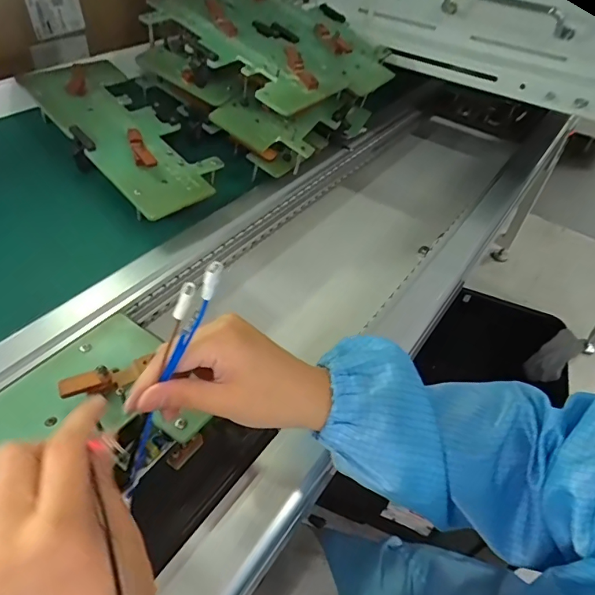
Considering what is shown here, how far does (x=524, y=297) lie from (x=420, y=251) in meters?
1.694

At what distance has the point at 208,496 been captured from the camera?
0.342 m

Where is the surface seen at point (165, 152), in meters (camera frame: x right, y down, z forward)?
(-0.165, -0.181, 0.566)

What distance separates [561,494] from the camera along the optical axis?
11.86 inches

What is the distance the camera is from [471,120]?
2.989 feet

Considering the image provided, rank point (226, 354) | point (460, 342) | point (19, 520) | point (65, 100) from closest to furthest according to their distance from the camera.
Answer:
point (19, 520) → point (226, 354) → point (65, 100) → point (460, 342)

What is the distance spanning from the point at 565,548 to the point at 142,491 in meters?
0.311

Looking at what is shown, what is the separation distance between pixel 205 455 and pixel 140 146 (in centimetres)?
36.9

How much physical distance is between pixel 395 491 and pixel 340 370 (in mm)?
88

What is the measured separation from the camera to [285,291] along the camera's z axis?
74.6 cm

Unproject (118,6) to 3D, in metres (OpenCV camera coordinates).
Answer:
(-0.363, -0.593, 0.924)

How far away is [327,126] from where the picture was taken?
2.092ft

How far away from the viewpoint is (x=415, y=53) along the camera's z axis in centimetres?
77.5

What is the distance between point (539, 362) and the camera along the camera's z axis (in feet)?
3.919

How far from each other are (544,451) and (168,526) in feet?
0.914

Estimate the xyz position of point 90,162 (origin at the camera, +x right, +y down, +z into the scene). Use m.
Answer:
(-0.244, -0.159, 0.537)

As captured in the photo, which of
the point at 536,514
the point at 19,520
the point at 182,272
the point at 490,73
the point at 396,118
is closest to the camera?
the point at 19,520

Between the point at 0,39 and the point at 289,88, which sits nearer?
the point at 289,88

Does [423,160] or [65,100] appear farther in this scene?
[423,160]

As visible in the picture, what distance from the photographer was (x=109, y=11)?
925 millimetres

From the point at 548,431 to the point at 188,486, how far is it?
0.271m

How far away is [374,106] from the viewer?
3.456 ft

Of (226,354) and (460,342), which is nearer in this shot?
(226,354)
